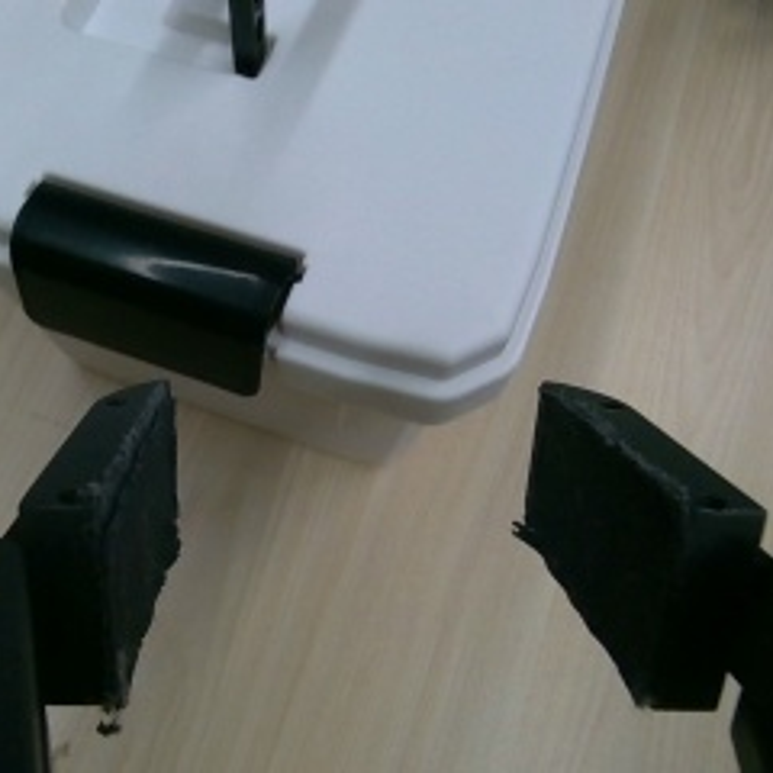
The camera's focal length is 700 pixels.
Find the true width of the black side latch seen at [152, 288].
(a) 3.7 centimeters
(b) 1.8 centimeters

a

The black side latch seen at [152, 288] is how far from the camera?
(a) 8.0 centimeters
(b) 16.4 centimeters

b

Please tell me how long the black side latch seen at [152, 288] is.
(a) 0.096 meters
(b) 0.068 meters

b

